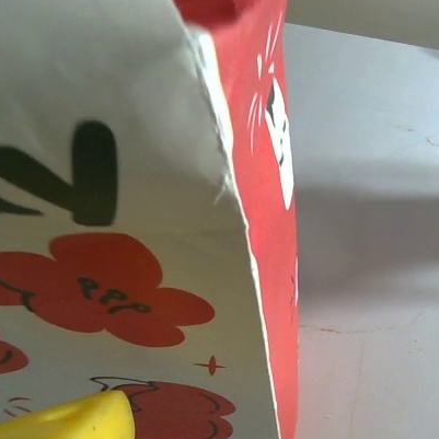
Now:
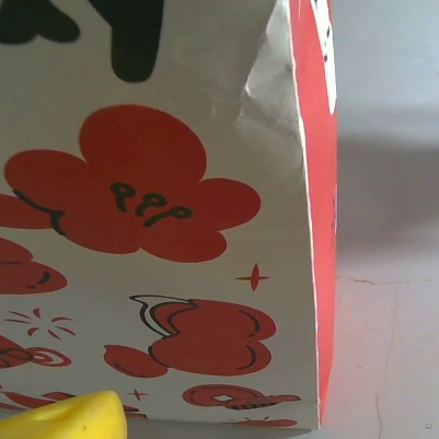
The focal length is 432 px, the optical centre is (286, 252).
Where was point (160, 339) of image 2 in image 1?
hidden
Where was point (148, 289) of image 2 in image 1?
[109, 371]
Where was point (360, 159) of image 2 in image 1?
[326, 208]
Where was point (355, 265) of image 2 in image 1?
[321, 314]
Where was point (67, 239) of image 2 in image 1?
moved
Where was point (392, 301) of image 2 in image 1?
[357, 350]
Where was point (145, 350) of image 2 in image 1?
hidden
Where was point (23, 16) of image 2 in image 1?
on the gripper
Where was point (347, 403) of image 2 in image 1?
out of view
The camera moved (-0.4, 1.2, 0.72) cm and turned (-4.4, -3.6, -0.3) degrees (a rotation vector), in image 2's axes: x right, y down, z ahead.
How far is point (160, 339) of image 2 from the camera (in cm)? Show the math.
Same point in image 1: hidden, so can't triangulate
Depth by eye ≈ 13.7 cm
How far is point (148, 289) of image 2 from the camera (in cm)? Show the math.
Same point in image 1: (109, 371)
Lens distortion: small
Without the rotation = (109, 371) rotated by (4.4, 3.6, 0.3) degrees = (142, 333)
Parallax in y = 333 - 289 = 44 px
Pixels from centre = 333 - 252 = 81 px
Depth = (focal length * move down - pixels from centre * move ahead) / parallax = (432 * 1.2 - 81 * 0.72) / 44 = (518.4 - 58.32) / 44 = 460.08 / 44 = 10.5 cm
